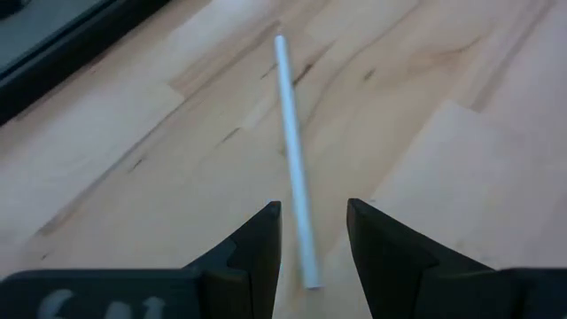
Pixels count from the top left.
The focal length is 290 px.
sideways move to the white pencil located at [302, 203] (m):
0.002 to the left
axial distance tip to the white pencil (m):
0.036
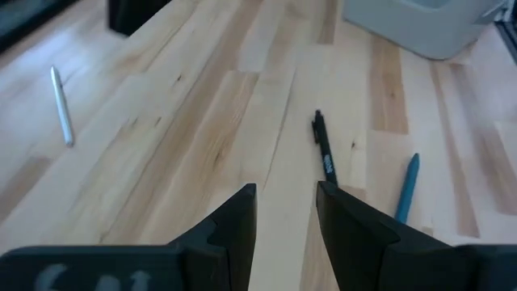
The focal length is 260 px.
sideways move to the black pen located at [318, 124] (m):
0.050 to the right
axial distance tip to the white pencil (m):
0.273
